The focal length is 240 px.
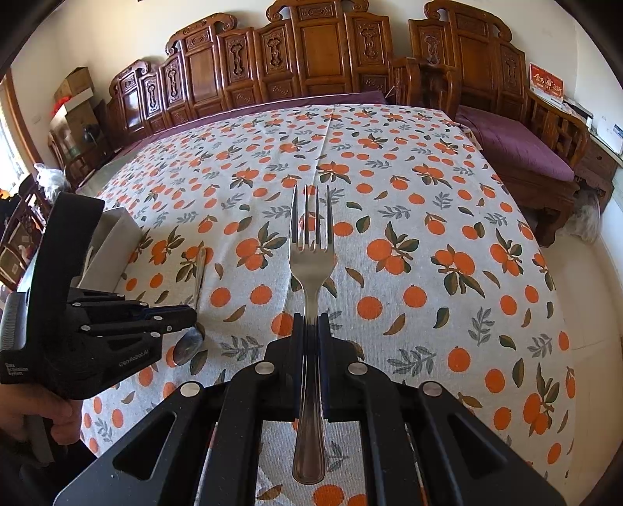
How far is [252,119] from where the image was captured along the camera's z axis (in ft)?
1.80

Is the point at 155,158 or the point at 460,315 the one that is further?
the point at 155,158

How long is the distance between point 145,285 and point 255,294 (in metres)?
0.15

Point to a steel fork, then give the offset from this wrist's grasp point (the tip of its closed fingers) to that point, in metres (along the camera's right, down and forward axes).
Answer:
(312, 257), offset (0.000, -0.040, 0.018)

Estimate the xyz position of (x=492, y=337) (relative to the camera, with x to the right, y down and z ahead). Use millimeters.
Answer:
(156, 64, 154)

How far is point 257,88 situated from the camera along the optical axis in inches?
40.54

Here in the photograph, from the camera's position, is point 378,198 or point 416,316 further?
point 378,198

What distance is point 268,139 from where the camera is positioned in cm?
43.4

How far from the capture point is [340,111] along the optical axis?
49.5cm

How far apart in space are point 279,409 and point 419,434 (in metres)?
0.04

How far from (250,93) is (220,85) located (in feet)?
0.69

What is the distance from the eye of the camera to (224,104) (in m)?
1.11

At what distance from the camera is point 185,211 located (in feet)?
1.05

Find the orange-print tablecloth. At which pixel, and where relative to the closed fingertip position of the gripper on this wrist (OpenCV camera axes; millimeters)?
(389, 218), offset (87, -85, 123)

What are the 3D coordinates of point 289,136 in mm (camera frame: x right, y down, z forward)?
(-42, -248, 425)

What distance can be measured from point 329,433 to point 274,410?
106 mm

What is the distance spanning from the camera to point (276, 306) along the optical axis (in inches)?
8.10

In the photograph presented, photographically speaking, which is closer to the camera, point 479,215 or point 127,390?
point 127,390

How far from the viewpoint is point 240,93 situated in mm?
1058
